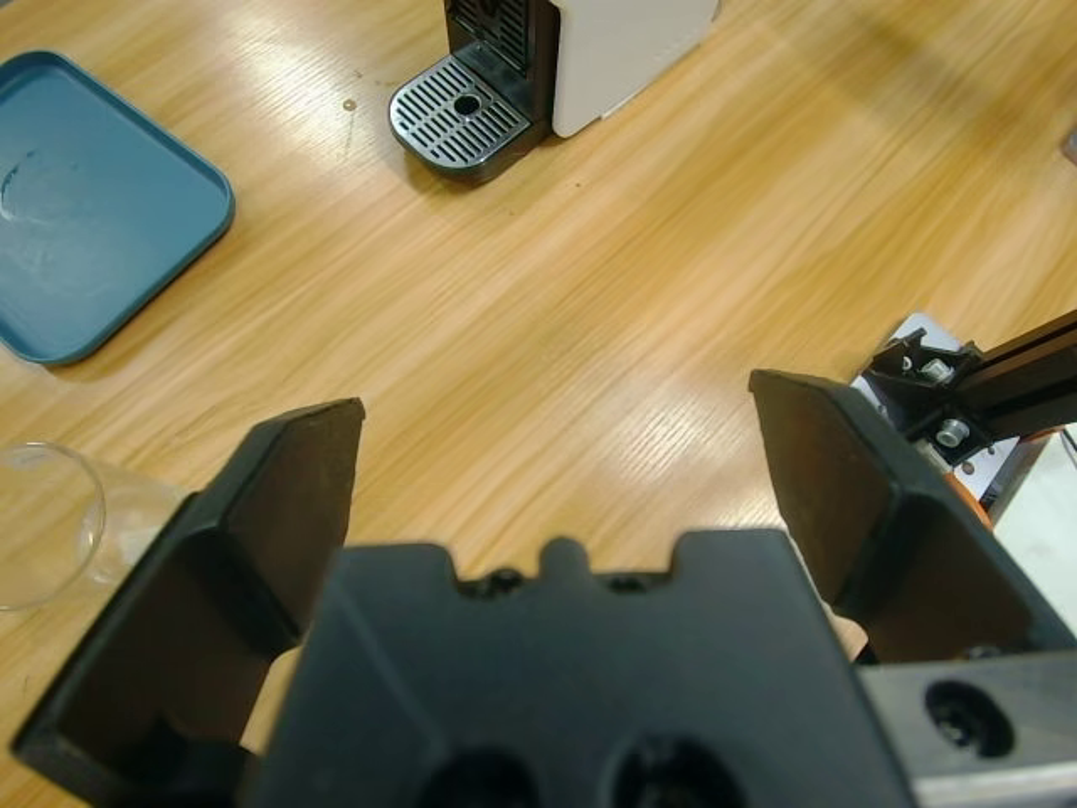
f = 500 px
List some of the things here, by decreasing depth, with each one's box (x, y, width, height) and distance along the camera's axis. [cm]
- blue tray: [0, 52, 234, 312]; 33.2 cm
- coffee machine: [389, 0, 330, 183]; 33.0 cm
- black metal bracket: [863, 311, 214, 155]; 29.7 cm

